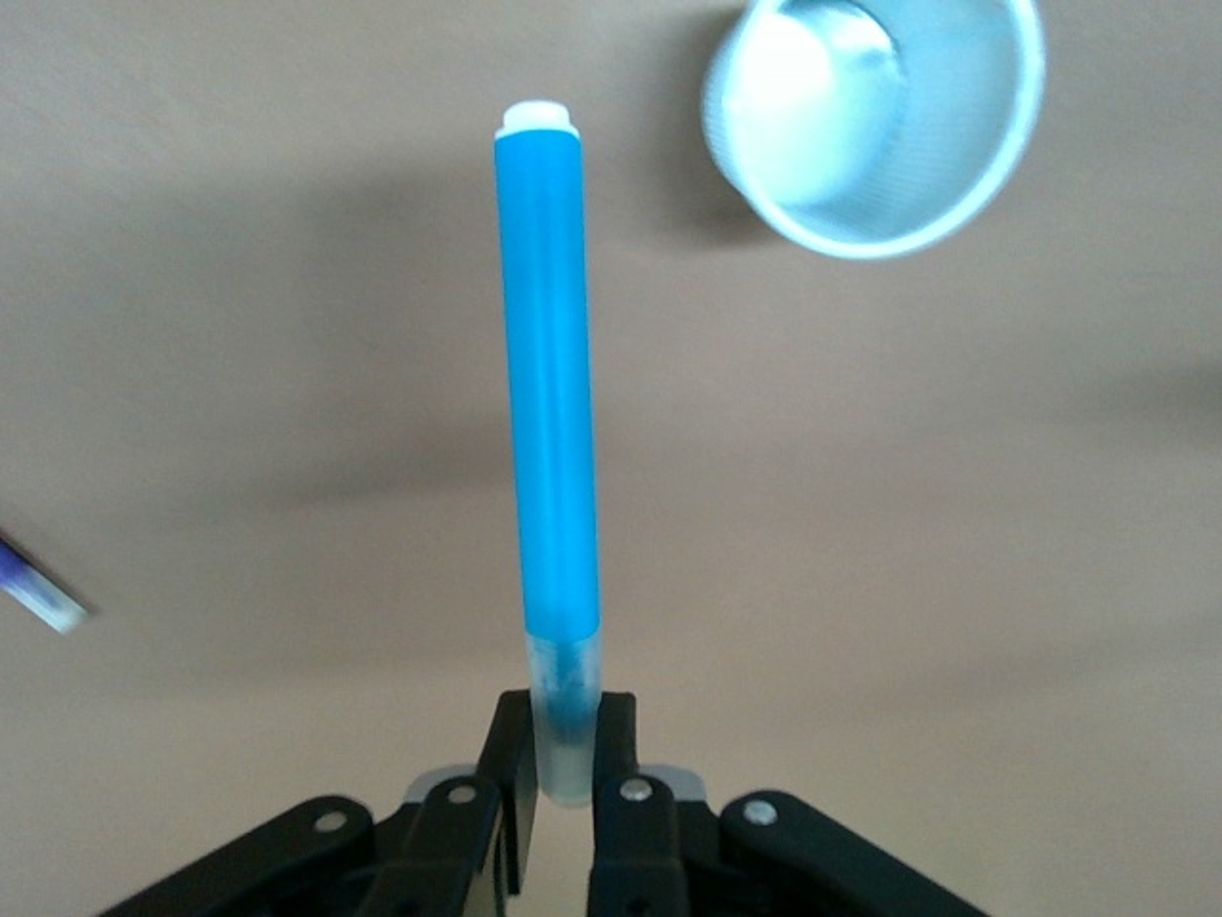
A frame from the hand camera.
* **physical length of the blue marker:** 5 in
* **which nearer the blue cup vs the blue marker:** the blue marker
